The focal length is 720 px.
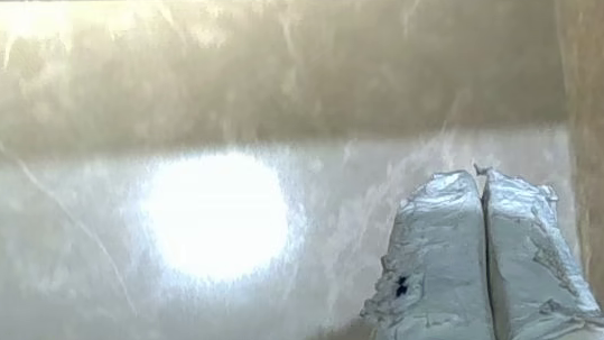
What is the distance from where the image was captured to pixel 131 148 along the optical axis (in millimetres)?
620

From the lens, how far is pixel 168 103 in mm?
628

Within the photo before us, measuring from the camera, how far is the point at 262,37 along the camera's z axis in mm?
642

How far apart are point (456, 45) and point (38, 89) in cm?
35.1

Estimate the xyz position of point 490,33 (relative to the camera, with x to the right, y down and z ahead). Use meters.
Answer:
(0.173, -0.125, 0.653)

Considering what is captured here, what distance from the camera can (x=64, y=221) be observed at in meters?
0.608

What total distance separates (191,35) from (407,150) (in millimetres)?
206

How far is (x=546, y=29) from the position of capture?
65.5 centimetres

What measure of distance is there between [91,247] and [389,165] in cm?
25.2

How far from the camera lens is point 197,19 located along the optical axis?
64.1 cm

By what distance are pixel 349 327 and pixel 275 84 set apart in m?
0.215

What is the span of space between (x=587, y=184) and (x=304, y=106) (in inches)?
10.08

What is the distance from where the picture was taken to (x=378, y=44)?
25.47 inches

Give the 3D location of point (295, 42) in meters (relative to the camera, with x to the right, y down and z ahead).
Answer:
(-0.002, -0.109, 0.643)

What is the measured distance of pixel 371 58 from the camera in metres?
0.644

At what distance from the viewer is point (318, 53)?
0.642m

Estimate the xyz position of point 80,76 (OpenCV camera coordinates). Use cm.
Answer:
(-17.5, -7.3, 62.7)

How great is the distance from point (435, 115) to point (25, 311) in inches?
14.62
